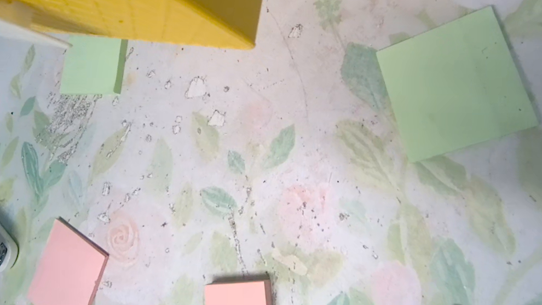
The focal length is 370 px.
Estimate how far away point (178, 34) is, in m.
0.126
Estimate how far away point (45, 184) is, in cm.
38.3
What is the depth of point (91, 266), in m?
0.336
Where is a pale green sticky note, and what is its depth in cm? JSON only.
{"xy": [460, 100], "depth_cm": 23.9}
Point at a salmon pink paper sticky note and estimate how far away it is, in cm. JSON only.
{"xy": [65, 282], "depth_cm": 34.5}
